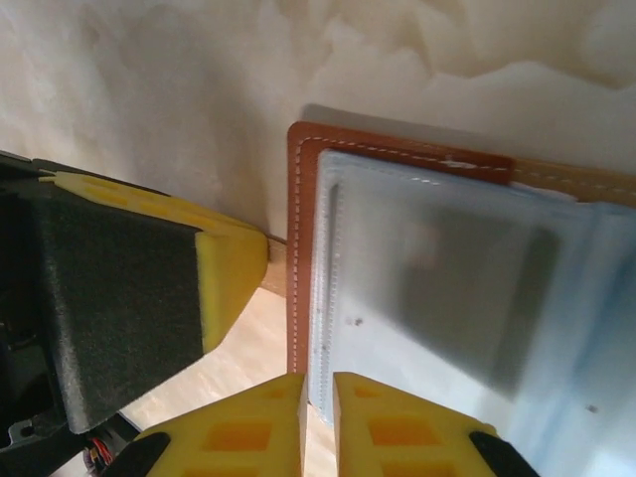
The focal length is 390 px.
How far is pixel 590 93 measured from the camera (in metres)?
0.07

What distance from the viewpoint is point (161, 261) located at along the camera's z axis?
0.09 metres

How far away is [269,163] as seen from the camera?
0.402 ft

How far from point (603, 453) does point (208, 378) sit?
0.17 metres

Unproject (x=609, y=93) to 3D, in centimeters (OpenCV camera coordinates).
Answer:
(5.3, -2.7, 7.1)

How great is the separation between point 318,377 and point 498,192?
3.64 inches

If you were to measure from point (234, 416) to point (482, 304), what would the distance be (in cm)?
6.2

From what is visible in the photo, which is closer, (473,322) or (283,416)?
(283,416)

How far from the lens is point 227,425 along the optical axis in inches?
2.77

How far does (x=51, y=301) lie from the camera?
0.269 ft

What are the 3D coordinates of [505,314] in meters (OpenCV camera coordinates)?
(0.044, 0.017, 0.091)

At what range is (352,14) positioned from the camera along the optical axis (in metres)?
0.09

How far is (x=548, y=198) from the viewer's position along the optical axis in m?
0.08

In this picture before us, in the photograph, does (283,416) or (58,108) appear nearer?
(283,416)

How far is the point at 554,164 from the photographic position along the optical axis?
79mm

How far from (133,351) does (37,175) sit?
2.01 inches

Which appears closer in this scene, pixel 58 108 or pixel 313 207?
pixel 313 207

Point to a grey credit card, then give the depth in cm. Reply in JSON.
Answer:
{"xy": [478, 288], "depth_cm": 9.3}
